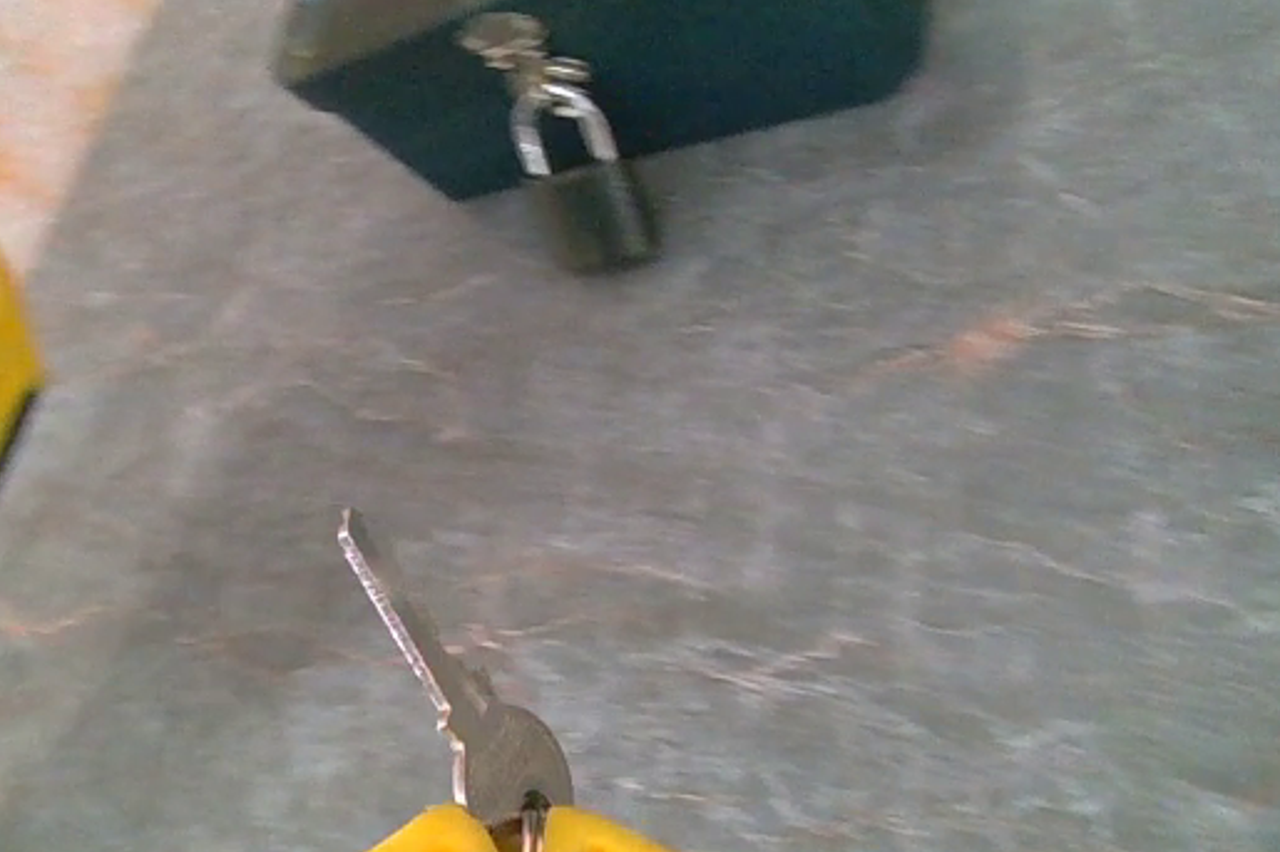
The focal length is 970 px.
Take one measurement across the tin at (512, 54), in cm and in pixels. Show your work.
Physical size: about 18.0 cm
Edges: (277, 54), (920, 54)
Size in the image = 920 - 277 = 643 px
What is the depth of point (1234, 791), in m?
0.163
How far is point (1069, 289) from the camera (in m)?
0.203
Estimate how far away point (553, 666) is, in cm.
25.7
